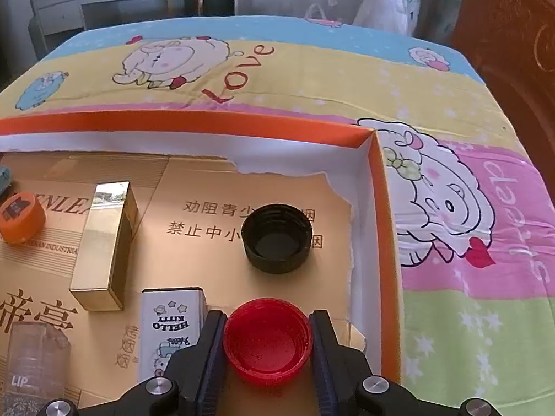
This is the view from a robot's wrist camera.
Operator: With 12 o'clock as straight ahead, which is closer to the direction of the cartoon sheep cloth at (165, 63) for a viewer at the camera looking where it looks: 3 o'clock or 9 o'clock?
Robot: 9 o'clock.
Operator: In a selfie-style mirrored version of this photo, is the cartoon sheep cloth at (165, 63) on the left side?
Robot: No.
